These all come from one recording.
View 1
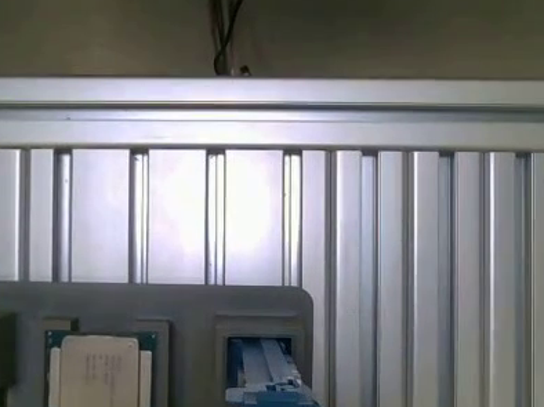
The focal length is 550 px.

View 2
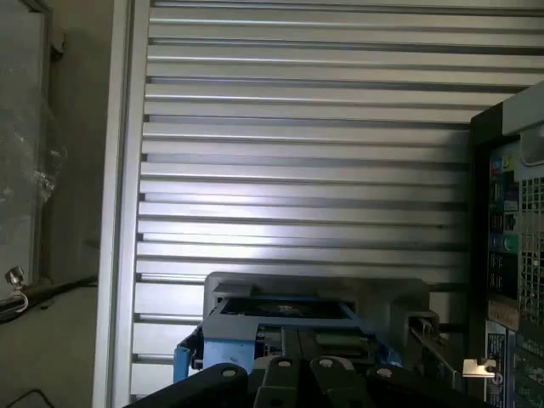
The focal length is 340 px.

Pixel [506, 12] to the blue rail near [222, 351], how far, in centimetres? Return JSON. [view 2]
{"value_cm": 40.8}

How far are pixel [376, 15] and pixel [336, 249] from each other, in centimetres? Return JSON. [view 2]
{"value_cm": 23.9}

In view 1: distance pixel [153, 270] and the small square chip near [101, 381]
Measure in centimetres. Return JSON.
{"value_cm": 6.0}

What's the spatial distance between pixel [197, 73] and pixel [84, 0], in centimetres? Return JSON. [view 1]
{"value_cm": 28.2}

